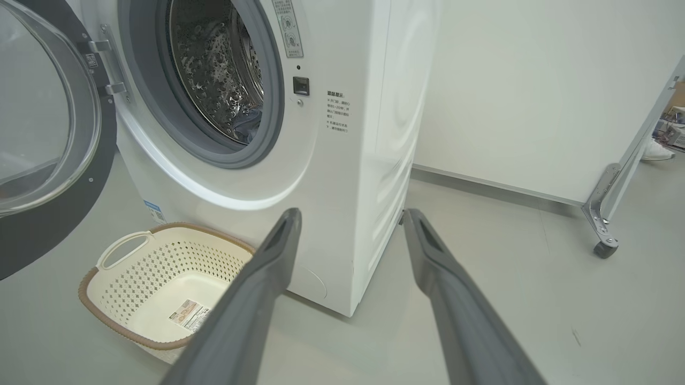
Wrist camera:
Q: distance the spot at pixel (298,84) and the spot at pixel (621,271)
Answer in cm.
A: 100.0
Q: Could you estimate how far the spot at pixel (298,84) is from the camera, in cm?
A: 33.8
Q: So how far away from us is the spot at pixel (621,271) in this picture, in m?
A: 0.713
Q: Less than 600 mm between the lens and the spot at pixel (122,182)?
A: no
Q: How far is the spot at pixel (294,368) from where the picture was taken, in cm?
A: 49.8
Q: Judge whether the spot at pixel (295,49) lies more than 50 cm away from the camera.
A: no
